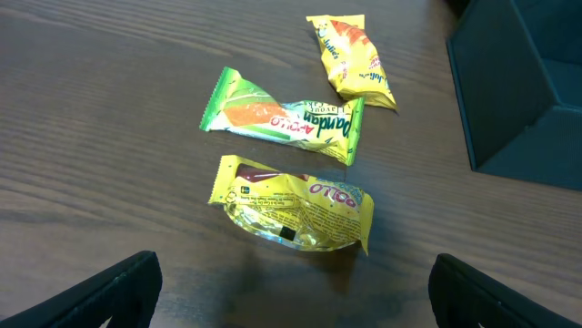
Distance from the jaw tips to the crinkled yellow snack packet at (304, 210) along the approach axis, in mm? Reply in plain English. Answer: The along-axis distance from the fingertips to the crinkled yellow snack packet at (304, 210) works out to 83 mm.
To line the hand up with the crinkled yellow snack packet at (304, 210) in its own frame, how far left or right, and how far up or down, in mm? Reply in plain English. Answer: To center the crinkled yellow snack packet at (304, 210) on the tool axis, the gripper moves 7 mm right and 36 mm down.
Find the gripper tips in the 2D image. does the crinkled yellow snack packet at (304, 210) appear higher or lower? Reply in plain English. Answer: In the 2D image, the crinkled yellow snack packet at (304, 210) appears higher than the gripper tips.
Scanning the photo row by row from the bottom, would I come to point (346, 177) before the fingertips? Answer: No.
